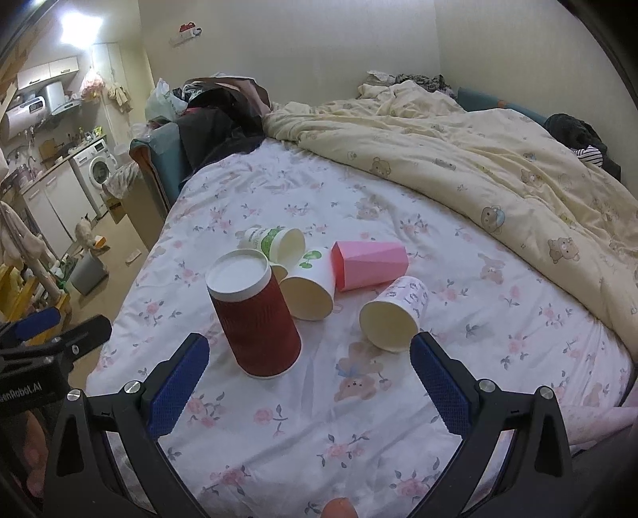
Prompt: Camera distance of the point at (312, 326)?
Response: Somewhere near 30.3 centimetres.

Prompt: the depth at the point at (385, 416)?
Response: Close to 19.9 centimetres.

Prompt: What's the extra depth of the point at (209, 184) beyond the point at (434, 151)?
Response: 11.2 centimetres behind.

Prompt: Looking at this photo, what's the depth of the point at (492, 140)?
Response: 53.5 centimetres from the camera.

